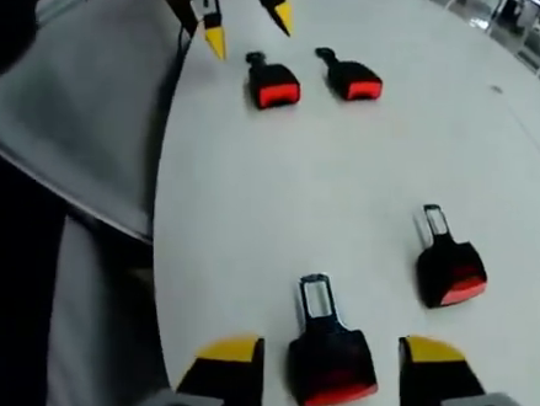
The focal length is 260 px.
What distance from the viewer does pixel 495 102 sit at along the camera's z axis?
1.057 ft

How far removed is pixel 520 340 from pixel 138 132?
0.450 metres

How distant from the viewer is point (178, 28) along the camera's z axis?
0.411 metres

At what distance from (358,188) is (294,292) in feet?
0.351

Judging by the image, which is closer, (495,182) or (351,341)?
(351,341)

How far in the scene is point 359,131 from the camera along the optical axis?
260mm

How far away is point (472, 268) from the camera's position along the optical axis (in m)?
0.140

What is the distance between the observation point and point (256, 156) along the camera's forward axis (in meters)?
0.243

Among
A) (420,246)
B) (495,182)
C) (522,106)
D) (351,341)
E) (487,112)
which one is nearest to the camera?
(351,341)

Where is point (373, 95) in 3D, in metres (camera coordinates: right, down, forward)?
(0.120, -0.135, 0.282)

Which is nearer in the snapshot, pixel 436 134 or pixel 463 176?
pixel 463 176

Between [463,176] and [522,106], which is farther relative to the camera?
[522,106]

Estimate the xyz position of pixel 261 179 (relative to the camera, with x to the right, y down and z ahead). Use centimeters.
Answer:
(-0.8, -2.1, 23.0)

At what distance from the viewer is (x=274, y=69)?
279 millimetres

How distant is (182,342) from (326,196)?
16.4cm

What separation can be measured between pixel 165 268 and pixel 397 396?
7.78 inches

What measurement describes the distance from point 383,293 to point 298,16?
1.893ft

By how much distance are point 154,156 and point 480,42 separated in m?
1.019

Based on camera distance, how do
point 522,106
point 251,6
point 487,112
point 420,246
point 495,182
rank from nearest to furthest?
point 420,246 < point 495,182 < point 487,112 < point 522,106 < point 251,6

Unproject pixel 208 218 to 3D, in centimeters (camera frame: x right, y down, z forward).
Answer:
(-5.1, 1.2, 21.1)

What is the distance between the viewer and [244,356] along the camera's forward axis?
0.273 feet

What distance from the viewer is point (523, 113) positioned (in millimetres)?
319

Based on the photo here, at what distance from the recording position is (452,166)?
0.767ft
